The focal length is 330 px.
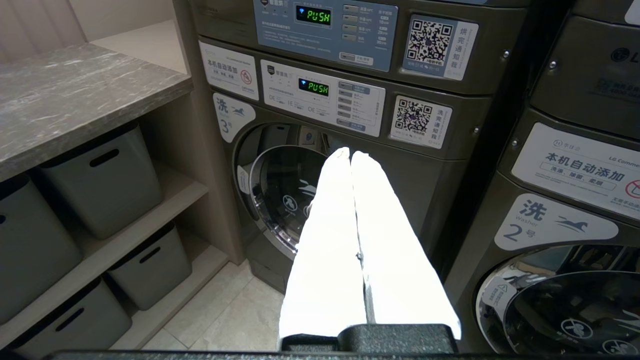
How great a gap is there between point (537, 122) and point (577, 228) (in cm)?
20.2

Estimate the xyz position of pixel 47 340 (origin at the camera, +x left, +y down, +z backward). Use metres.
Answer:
(0.763, 0.451, -0.916)

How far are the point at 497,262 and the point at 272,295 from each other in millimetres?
936

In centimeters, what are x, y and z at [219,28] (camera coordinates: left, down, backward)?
(21.3, -32.5, -70.1)

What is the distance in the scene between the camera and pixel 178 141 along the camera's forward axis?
3.625ft

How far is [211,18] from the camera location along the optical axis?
0.698 m

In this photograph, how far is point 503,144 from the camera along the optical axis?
0.582m

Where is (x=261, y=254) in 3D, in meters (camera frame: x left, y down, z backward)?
(0.220, 0.282, -1.252)

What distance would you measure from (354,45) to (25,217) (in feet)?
2.736

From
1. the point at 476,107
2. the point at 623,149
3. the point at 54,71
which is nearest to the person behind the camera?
the point at 623,149

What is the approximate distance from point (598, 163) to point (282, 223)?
79.5cm

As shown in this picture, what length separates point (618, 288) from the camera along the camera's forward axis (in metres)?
0.586

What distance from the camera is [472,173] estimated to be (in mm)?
660

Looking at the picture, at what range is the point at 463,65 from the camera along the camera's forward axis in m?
0.506

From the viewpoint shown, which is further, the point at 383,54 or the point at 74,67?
the point at 74,67

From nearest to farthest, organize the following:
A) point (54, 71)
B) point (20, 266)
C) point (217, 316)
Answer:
point (20, 266)
point (54, 71)
point (217, 316)

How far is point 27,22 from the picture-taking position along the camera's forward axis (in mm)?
937

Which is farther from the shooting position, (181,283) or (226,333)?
(181,283)

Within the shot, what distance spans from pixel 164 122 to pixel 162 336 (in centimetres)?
80.2

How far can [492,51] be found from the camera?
1.586 ft

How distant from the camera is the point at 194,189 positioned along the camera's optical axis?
3.879 ft

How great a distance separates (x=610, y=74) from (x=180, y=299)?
1.424 m

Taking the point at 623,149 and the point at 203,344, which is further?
the point at 203,344
